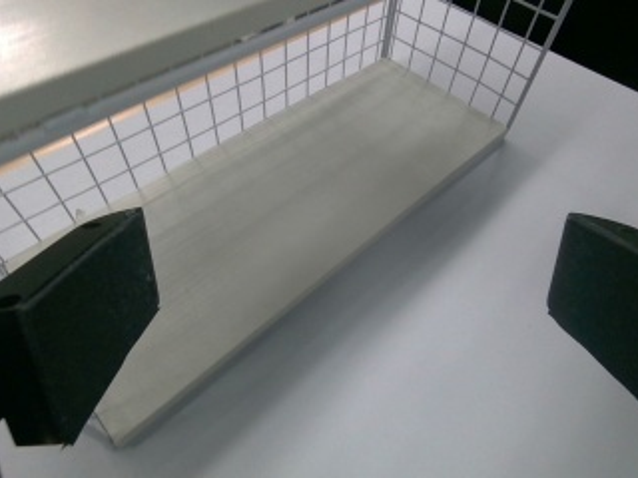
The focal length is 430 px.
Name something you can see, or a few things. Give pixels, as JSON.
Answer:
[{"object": "white wire rack", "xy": [200, 110]}]

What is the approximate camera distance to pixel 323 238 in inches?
12.17

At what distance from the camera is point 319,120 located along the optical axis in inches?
15.21

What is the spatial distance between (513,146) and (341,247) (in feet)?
0.702

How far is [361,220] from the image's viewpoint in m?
0.321

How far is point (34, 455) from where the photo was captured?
0.767 ft

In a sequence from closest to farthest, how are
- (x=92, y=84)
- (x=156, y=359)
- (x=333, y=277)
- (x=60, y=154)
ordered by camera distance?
(x=92, y=84), (x=156, y=359), (x=333, y=277), (x=60, y=154)

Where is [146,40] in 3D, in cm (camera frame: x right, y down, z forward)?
(-4.5, -5.2, 11.3)

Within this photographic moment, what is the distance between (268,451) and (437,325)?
0.438ft

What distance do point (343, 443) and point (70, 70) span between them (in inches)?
8.76

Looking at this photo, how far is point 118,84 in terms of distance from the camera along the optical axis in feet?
0.369

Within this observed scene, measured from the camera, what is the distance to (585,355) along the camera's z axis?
28.2 cm

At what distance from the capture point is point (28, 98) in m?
0.101

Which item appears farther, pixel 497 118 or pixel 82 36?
pixel 497 118

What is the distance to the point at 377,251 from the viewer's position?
12.72 inches

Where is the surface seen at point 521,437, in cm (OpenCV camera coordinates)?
(11.8, 11.6, 25.0)

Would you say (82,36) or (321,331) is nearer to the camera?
(82,36)

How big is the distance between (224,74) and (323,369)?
12.74 inches
